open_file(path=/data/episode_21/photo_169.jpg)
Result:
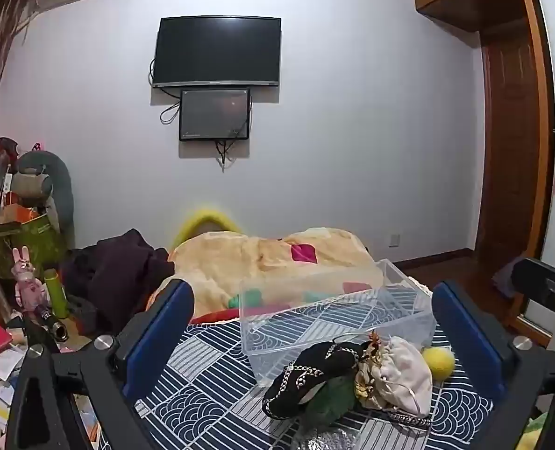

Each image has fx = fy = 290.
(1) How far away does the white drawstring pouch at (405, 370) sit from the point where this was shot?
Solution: About 26.2 cm.
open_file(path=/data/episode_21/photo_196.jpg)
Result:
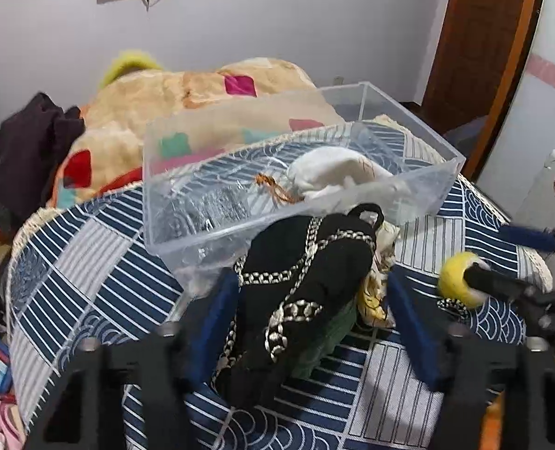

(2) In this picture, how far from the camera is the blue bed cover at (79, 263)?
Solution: About 22.9 cm.
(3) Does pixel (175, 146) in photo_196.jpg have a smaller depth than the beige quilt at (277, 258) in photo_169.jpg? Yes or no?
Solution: Yes.
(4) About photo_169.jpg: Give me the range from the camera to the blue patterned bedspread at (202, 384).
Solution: About 33.4 cm.
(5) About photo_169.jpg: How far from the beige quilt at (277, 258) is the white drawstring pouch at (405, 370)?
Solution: About 66.3 cm.
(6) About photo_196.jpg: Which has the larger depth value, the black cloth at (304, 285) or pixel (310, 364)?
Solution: Pixel (310, 364).
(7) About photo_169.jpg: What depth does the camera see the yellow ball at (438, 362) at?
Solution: About 27.7 cm.
